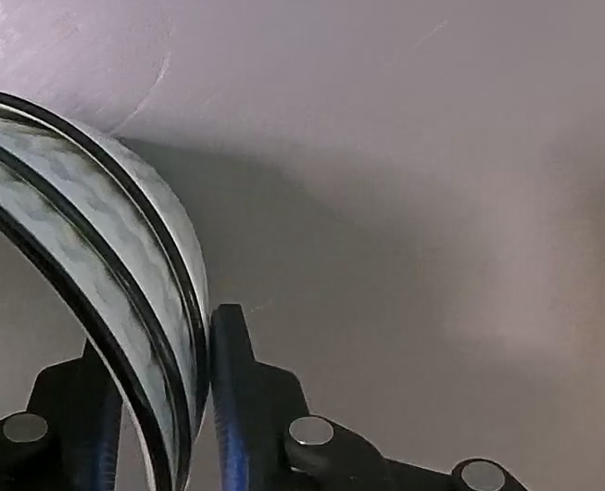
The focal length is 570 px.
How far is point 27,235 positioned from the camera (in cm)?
7.0

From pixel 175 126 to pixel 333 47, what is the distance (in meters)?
0.05

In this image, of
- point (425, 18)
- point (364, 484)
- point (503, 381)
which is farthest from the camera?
point (503, 381)

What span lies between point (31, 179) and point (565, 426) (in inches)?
7.20

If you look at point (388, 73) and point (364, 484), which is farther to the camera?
point (388, 73)

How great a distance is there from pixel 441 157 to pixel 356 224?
32 mm

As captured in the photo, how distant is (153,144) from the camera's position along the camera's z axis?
0.16 metres

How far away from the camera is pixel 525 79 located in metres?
0.16

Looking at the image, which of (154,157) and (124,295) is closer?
(124,295)

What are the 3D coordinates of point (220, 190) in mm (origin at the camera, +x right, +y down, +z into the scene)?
(-24, -16, 165)

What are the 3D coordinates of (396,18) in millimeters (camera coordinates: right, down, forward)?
(29, -64, 153)

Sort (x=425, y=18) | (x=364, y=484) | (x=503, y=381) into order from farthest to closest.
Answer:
1. (x=503, y=381)
2. (x=425, y=18)
3. (x=364, y=484)

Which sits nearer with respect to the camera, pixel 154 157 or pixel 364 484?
pixel 364 484

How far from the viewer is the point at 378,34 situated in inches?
6.09

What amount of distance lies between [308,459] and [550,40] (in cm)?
13.9

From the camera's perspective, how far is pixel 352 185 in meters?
0.16

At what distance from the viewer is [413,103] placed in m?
0.16

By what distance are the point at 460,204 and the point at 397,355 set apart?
4.9cm

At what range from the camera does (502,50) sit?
0.15 metres

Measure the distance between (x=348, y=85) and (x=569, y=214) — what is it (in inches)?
3.13

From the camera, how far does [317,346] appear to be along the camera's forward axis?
174 millimetres

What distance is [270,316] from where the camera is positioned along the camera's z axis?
173mm

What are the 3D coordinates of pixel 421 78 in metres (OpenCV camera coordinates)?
(0.036, -0.046, 0.157)
